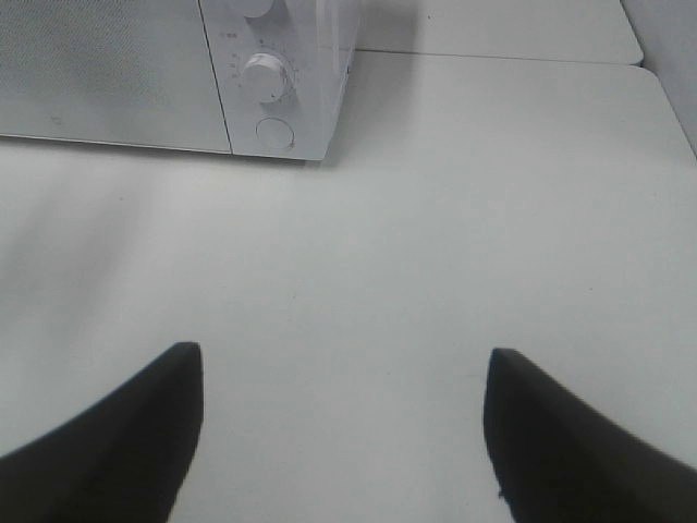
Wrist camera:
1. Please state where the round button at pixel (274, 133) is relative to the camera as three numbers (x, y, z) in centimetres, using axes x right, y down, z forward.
-6.7, -9.8, 48.8
